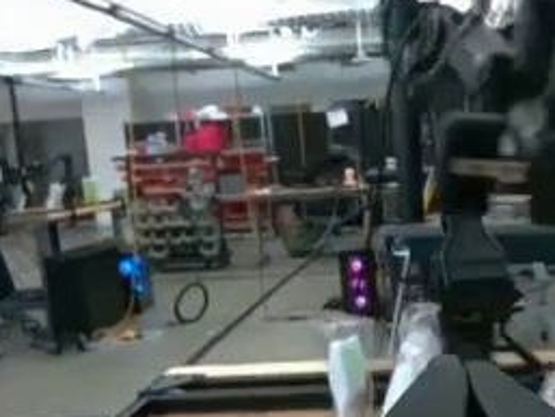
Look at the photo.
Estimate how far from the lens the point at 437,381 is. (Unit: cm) It's 9.3 centimetres away.
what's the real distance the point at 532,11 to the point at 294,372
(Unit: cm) Roughly 58.2 centimetres in a straight line.
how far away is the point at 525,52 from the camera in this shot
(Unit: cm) About 45.7 centimetres.
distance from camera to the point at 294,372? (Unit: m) It's 0.898 metres away.
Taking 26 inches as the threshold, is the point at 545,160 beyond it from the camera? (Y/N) N
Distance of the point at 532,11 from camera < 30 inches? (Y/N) Y
